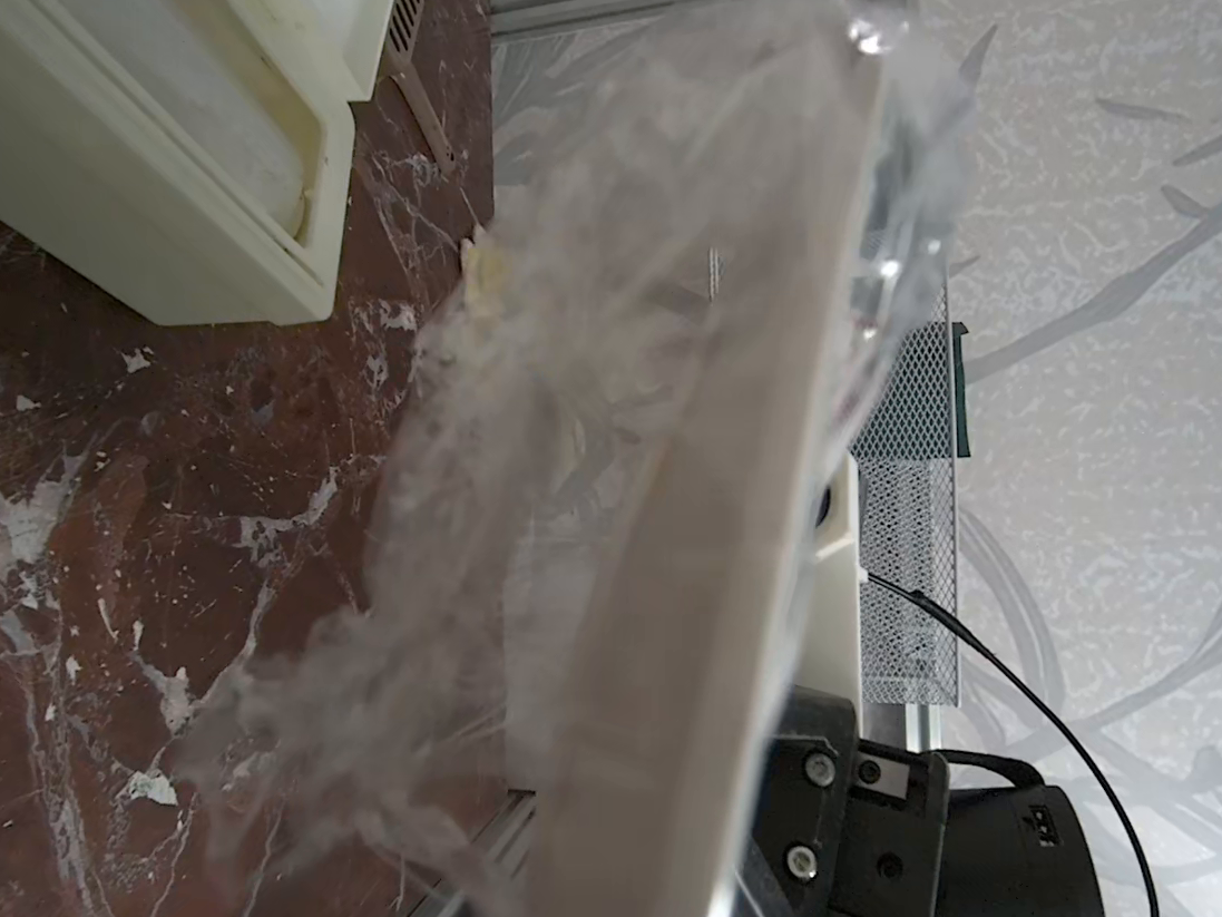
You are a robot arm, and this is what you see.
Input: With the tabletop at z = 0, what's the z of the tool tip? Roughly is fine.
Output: About 9 inches
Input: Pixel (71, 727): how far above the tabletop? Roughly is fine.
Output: About 0 inches
